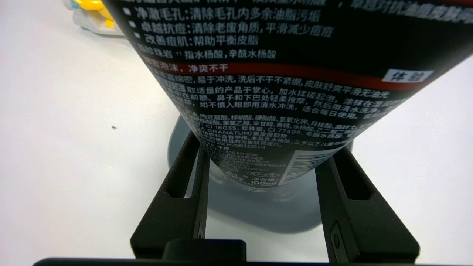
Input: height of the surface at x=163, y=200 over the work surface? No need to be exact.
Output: It's 11 cm up.
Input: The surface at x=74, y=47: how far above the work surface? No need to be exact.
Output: Its height is 0 cm.
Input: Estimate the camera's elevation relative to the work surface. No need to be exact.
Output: It's 20 cm up.
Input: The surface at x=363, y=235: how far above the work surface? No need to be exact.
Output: Its height is 12 cm.
